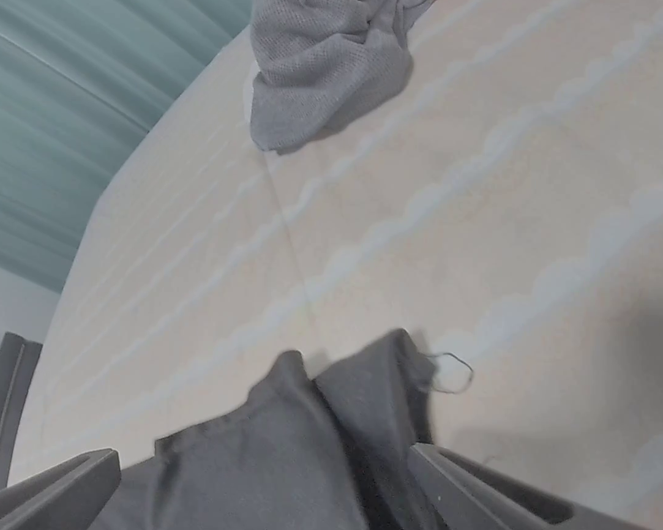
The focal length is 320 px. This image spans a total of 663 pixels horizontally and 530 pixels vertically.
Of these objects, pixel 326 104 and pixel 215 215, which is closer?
pixel 326 104

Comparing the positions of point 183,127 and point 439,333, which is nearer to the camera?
point 439,333

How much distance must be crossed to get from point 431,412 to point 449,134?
6.09 inches

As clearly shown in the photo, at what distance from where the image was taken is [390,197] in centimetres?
19.2

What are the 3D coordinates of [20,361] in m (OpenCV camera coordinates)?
(-2.045, 0.618, 1.396)

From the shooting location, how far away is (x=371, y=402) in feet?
0.422

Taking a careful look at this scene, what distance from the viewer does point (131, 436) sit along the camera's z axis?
0.225m

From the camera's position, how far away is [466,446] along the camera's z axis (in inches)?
4.38

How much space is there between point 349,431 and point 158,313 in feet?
0.836

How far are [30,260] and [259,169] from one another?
2.552 metres

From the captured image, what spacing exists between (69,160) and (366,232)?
189.5 centimetres

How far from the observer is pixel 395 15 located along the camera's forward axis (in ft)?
0.879

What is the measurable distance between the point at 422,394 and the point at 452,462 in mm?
52

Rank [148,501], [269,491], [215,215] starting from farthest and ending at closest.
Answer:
[215,215], [148,501], [269,491]

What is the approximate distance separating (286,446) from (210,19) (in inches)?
60.88

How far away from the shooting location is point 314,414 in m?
0.141

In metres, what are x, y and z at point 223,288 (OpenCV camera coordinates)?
(-0.087, 0.018, 0.245)

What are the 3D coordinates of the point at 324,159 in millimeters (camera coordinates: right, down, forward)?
(-3, -83, 248)

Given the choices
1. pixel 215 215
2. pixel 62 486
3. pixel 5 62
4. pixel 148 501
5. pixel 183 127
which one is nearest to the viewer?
pixel 62 486

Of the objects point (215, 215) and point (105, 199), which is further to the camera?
point (105, 199)

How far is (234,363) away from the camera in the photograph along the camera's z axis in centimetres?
19.7

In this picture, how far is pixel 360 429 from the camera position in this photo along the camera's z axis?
128 mm

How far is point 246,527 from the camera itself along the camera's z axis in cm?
13.0
